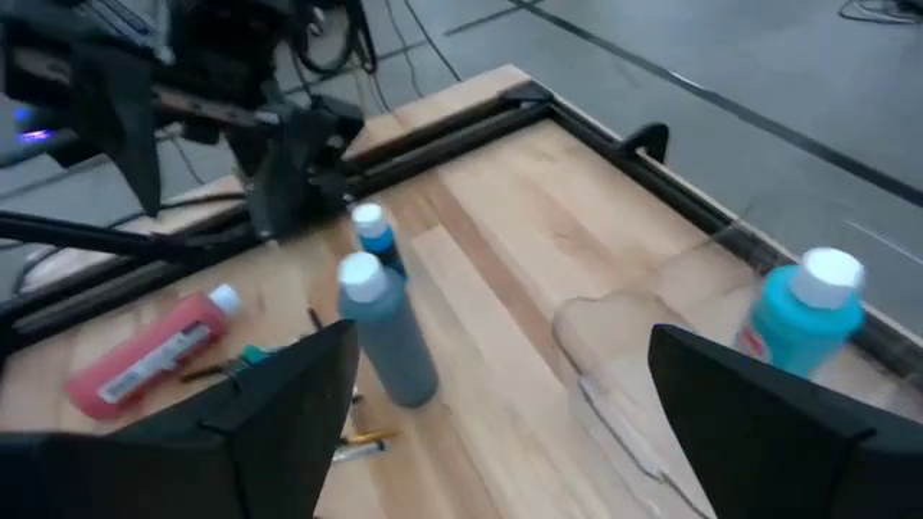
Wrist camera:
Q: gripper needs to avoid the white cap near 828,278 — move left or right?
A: left
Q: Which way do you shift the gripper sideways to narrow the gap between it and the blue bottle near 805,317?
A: right
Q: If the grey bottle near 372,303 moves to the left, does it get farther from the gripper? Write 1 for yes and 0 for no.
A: 1
